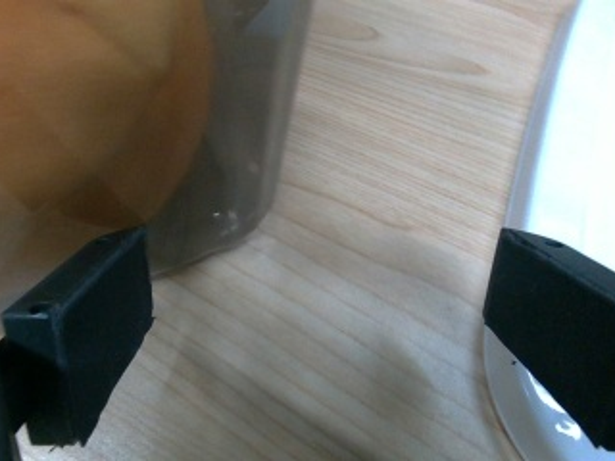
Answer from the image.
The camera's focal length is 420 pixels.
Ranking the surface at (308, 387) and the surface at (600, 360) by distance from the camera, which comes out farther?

surface at (308, 387)

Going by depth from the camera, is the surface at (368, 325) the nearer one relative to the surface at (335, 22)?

yes

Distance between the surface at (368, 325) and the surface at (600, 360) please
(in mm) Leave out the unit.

63

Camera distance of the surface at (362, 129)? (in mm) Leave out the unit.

164

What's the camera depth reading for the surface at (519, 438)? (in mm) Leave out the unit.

111

